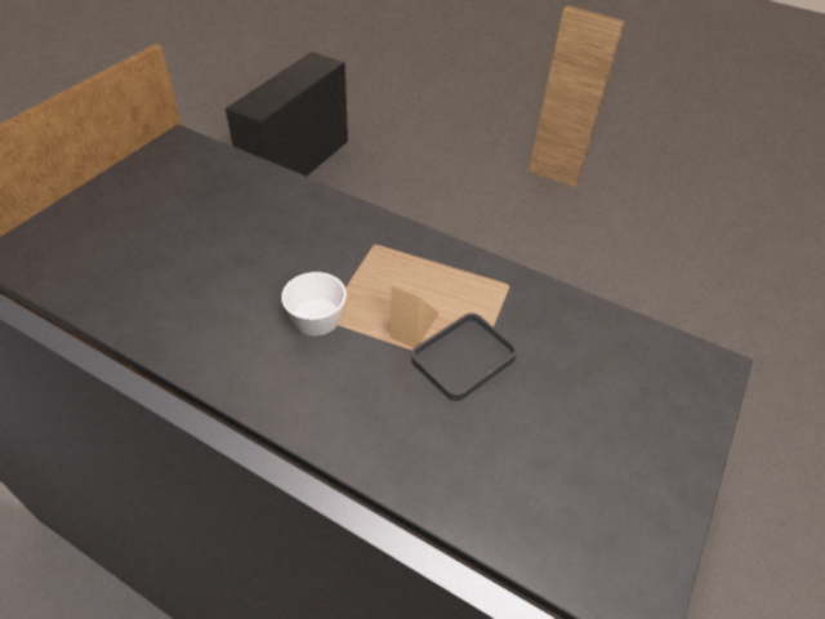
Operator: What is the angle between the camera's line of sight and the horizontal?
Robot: About 48 deg.
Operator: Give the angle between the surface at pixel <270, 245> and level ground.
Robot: About 0 deg.
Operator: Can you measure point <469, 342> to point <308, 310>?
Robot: About 30.5 cm.
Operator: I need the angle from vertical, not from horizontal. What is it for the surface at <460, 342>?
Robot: About 90 deg.
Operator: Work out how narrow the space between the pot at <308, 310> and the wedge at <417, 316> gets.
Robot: About 8.8 cm.
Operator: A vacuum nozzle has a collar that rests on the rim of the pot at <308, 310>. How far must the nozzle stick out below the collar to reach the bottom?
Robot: About 5.6 cm.
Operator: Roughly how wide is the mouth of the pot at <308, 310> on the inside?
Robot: About 10.6 cm.
